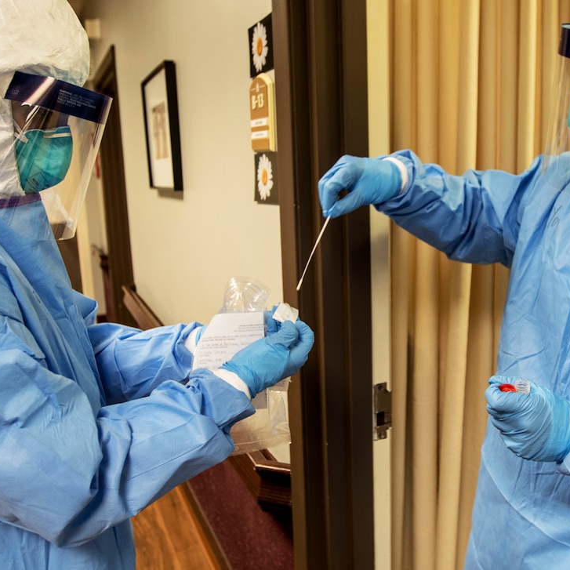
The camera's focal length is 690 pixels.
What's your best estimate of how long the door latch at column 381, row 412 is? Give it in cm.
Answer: approximately 10.0 cm
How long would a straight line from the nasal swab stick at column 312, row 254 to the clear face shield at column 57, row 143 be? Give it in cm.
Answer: approximately 41.7 cm
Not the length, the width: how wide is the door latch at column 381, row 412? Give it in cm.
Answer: approximately 3.2 cm
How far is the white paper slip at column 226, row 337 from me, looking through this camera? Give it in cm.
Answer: approximately 101.0 cm
